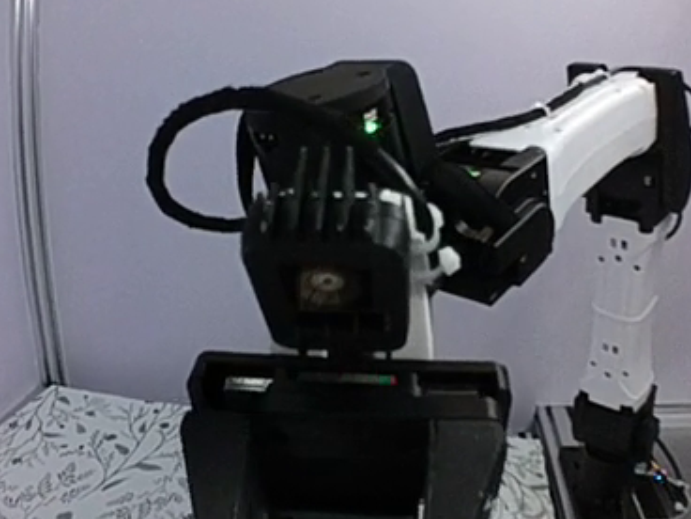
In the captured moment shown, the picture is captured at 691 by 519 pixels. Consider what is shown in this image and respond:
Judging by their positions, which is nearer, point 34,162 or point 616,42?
point 616,42

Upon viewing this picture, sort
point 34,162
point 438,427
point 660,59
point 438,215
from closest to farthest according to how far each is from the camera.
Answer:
point 438,427 < point 438,215 < point 660,59 < point 34,162

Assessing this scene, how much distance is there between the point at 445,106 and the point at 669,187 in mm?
363

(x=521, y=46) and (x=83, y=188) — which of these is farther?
(x=83, y=188)

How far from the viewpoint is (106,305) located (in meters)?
0.902

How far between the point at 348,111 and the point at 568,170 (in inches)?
7.05

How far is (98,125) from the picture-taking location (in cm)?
83.1

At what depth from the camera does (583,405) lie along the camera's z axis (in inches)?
23.22

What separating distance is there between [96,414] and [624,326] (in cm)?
66.9

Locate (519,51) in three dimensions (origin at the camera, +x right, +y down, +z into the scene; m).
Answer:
(0.212, -0.251, 0.732)

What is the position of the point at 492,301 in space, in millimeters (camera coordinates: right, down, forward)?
(68, 20, 291)

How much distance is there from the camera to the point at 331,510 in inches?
8.03

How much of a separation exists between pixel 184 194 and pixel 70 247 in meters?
0.212

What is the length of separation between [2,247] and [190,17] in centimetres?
41.2

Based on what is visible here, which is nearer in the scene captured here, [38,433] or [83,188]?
[38,433]

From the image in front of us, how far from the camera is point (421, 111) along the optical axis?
262 mm

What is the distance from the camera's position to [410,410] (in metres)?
0.185

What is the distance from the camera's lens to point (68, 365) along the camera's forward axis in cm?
94.4

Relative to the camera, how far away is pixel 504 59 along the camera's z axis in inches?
28.99

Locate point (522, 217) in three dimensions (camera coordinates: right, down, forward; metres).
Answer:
(0.081, -0.019, 0.286)

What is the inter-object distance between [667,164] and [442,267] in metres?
0.268

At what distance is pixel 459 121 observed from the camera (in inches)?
30.07

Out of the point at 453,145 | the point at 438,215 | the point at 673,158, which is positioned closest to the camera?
the point at 438,215
